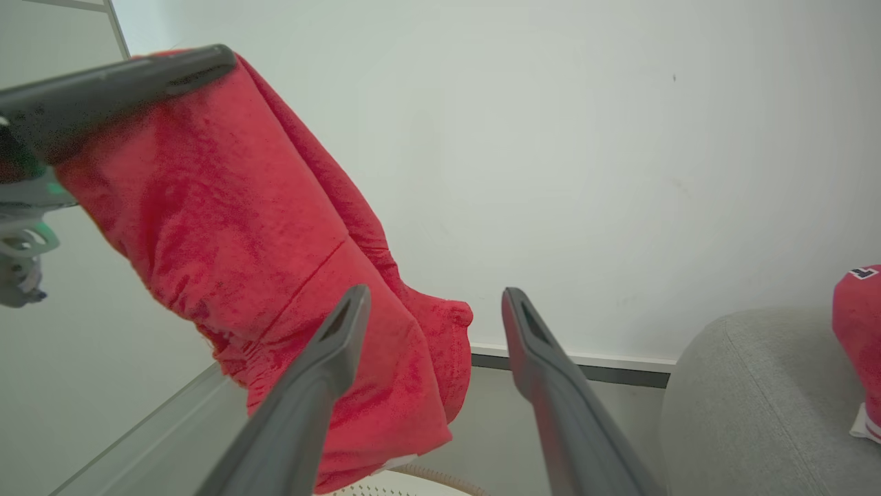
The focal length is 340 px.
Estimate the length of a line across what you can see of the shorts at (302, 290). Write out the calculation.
True size ≈ 20.5 cm
Endpoints: (152, 106), (432, 449)
Size in the image = √((432 - 152)² + (449 - 106)²) = 443 px
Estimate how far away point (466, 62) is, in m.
0.570
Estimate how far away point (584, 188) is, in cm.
59.2
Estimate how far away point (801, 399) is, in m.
0.264
